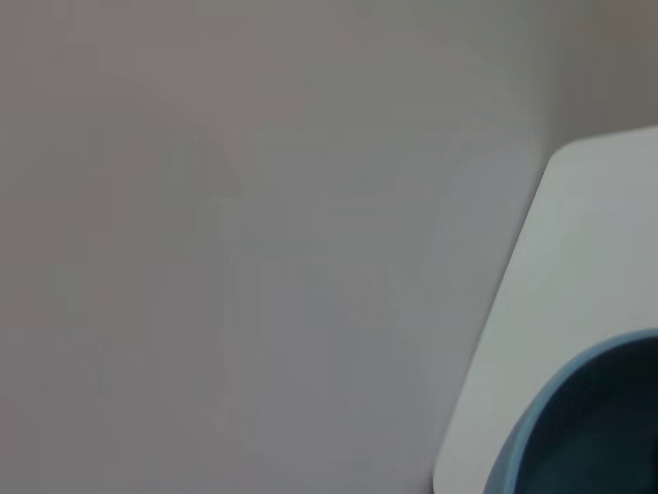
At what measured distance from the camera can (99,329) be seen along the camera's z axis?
267mm

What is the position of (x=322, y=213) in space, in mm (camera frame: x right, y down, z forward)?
(0, -22, 378)

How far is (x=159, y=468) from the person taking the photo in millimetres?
283

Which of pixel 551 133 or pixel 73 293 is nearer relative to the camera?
pixel 73 293

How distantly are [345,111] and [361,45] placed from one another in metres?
0.052

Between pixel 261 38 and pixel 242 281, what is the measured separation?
13.8 cm

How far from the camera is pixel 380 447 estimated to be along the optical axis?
1.326ft

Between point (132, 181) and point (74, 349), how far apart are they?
0.257 ft

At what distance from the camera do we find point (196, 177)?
31.2 centimetres

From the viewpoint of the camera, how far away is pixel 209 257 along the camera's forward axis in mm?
312

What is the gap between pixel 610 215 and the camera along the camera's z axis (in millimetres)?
547

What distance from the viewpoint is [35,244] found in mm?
254

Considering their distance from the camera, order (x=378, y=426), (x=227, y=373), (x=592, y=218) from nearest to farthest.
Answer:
(x=227, y=373)
(x=378, y=426)
(x=592, y=218)

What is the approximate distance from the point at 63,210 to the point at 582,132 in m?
0.620

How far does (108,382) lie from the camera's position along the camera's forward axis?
268 mm

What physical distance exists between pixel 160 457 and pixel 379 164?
0.236m

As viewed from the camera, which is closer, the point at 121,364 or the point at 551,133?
the point at 121,364

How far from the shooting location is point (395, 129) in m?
0.444

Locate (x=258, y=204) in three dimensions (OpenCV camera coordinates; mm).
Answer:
(-35, -25, 340)

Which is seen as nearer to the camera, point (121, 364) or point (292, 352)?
point (121, 364)

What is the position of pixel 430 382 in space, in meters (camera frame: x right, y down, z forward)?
(0.078, 0.096, 0.453)

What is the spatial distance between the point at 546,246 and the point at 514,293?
0.058 m

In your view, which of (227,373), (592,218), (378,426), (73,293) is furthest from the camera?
(592,218)
